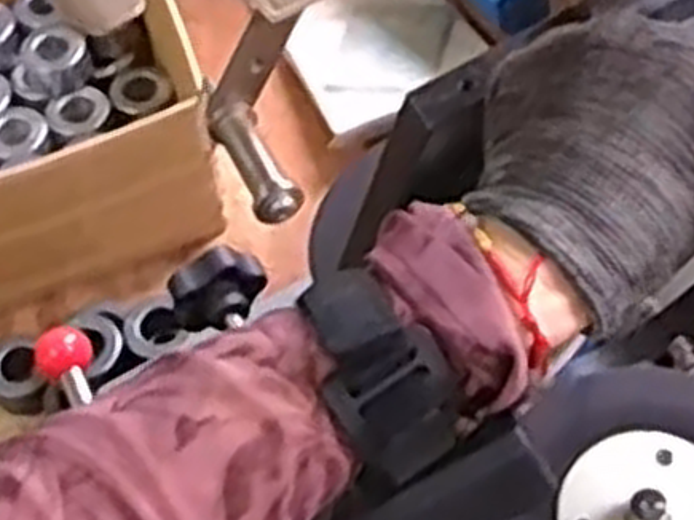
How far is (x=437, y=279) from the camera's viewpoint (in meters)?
0.358

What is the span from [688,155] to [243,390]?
0.148m

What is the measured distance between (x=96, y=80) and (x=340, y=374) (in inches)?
34.73

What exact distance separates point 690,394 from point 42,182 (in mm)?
617

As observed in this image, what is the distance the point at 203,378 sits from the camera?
0.355 m

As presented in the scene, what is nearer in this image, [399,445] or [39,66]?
[399,445]

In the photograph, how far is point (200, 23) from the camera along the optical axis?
1.250m

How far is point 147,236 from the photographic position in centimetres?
107.9

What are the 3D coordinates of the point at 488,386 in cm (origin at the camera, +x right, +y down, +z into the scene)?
(4.2, 3.7, 36.5)

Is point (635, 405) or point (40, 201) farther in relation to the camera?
point (40, 201)

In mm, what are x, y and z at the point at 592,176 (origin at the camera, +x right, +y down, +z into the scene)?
(73, -25, 367)

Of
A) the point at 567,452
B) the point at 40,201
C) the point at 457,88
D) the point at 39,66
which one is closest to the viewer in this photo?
the point at 457,88

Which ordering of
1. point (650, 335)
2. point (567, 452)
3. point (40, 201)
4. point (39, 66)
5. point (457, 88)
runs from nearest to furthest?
point (457, 88)
point (567, 452)
point (650, 335)
point (40, 201)
point (39, 66)

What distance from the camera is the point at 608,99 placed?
0.371 meters

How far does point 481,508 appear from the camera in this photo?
392 mm

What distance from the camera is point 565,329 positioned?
36.4cm

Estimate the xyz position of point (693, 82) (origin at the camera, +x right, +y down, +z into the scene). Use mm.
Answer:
(103, -53, 366)

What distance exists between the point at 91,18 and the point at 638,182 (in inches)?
6.94

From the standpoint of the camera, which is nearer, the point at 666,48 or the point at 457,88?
the point at 666,48

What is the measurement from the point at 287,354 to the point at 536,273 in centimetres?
7.6

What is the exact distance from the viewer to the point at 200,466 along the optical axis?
0.345 meters

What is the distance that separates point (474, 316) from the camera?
35.0 centimetres

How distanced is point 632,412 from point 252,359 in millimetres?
223
